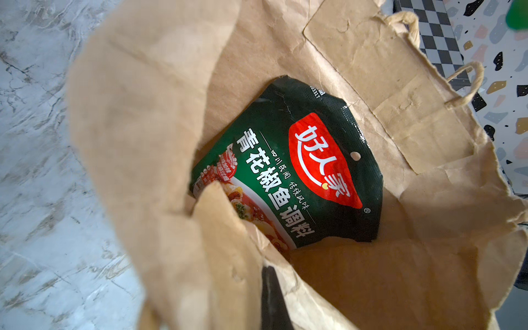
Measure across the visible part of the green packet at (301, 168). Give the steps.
Actual size ≈ 18.0 cm
Edge pixels: (231, 124), (379, 219)
Size in the image = √((379 - 231)² + (219 - 124)²) = 176 px
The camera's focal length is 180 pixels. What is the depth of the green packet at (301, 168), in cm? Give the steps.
Depth = focal length × actual size / size in the image = 180 × 18.0 / 176 = 18.4 cm
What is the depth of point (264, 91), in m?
0.180
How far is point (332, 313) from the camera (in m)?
0.094
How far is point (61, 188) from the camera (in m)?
0.299
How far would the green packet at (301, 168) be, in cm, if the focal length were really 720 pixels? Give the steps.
Depth = focal length × actual size / size in the image = 720 × 18.0 / 176 = 73.6 cm
